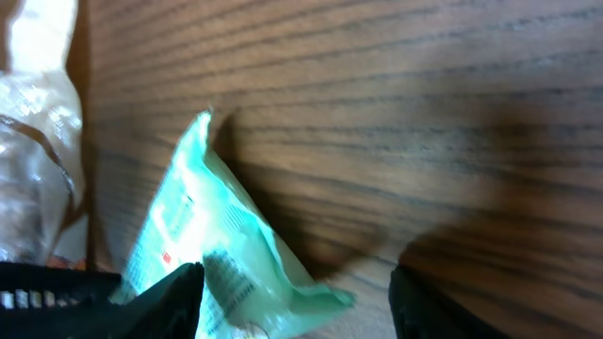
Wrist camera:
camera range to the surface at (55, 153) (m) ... 0.168
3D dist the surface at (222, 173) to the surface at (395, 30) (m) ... 0.070
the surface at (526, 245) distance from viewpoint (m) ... 0.079
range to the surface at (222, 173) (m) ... 0.105
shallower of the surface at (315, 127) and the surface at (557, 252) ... surface at (557, 252)
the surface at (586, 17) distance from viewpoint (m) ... 0.068
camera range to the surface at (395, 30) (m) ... 0.088
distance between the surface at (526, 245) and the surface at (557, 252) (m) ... 0.007
